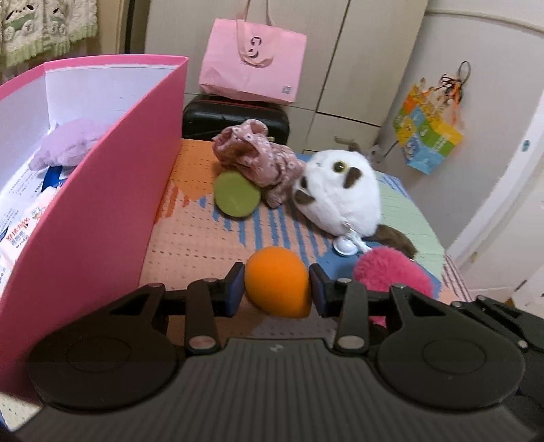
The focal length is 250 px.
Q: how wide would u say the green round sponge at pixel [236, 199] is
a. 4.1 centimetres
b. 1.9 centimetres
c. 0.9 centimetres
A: a
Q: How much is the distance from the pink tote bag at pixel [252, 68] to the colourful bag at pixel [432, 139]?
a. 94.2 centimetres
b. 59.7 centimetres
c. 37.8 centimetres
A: b
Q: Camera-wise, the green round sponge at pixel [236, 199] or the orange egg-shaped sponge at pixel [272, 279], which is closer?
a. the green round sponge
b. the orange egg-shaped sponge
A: b
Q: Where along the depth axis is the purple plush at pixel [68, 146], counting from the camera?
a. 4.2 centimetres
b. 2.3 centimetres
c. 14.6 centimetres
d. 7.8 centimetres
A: c
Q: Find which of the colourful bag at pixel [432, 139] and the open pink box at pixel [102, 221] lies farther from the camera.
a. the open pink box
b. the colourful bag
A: b
